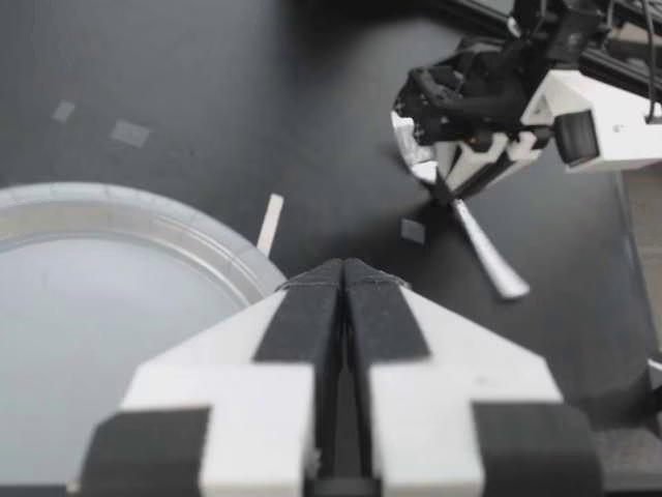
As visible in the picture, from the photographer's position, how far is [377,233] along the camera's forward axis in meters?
0.409

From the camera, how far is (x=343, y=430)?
320 millimetres

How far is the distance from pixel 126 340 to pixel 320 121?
0.206m

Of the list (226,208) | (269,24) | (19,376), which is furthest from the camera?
(269,24)

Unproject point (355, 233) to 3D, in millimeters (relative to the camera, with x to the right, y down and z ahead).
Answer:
(2, -7, 403)

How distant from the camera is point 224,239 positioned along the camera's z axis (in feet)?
1.200

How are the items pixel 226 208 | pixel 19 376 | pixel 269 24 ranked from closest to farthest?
pixel 19 376 < pixel 226 208 < pixel 269 24

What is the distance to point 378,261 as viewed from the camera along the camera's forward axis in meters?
0.396

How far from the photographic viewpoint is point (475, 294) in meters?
0.407

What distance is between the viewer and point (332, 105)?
0.466 m

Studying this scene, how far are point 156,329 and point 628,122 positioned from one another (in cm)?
24.6

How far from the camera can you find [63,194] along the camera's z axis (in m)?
0.348

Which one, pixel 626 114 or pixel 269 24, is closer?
pixel 626 114

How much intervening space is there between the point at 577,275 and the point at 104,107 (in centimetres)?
32.3

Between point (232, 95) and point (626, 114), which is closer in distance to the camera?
point (626, 114)

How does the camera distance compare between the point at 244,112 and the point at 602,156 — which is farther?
the point at 244,112

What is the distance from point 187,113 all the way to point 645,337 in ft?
1.086

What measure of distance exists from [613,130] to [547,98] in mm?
36

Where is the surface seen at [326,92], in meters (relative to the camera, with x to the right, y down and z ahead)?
(-0.018, -0.109, 0.472)

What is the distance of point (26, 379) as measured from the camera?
0.292m

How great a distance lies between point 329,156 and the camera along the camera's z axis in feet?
1.426

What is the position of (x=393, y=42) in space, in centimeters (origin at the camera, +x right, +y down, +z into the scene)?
(3.4, -16.5, 54.0)

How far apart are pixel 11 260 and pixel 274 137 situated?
0.573ft
